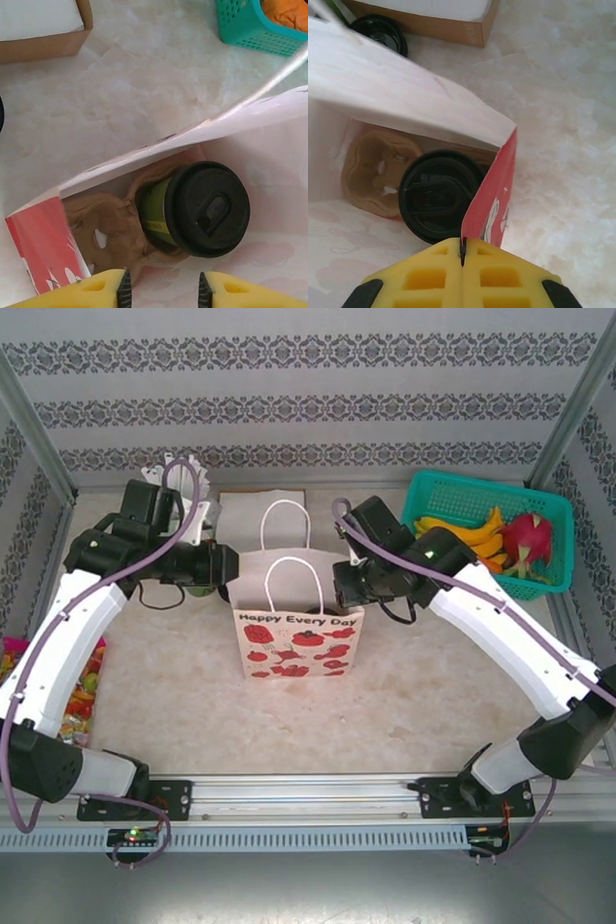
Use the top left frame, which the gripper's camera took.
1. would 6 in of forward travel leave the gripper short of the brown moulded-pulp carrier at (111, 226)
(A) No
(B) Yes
B
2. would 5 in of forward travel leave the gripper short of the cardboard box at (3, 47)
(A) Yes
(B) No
A
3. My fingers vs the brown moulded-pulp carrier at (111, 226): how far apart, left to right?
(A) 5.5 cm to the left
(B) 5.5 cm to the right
A
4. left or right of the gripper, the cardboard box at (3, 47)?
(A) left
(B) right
A
